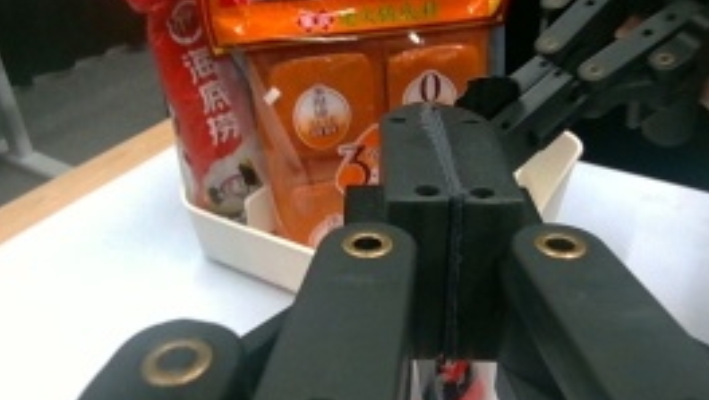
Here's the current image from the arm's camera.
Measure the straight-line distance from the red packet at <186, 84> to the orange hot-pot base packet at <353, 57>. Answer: Best guess: 10 cm.
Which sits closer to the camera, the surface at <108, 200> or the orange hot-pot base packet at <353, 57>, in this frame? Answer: The orange hot-pot base packet at <353, 57> sits closer.
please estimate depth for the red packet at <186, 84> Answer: Estimated at 33 cm.
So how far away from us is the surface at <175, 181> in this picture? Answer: Maybe 50 cm.
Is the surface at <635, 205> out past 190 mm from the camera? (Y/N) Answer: Y
